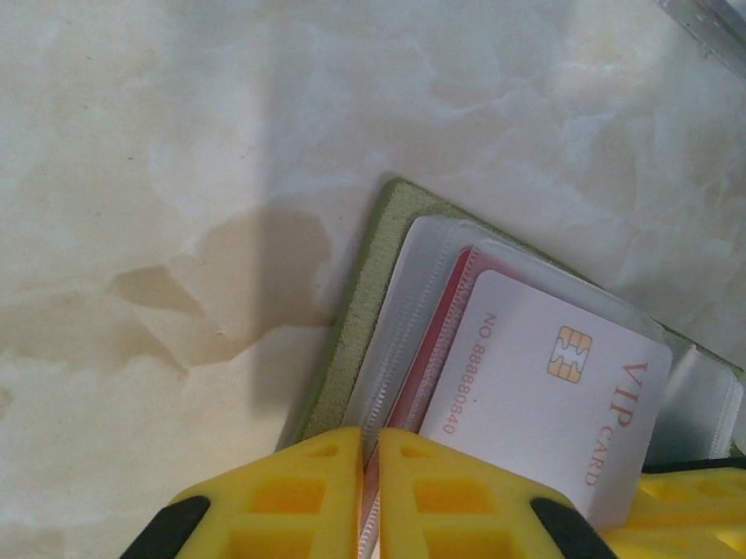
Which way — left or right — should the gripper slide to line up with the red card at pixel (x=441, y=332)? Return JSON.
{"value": "right"}

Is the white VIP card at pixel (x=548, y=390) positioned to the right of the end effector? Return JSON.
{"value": true}

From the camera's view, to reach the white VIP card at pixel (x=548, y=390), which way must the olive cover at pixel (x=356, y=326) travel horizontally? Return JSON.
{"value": "right"}

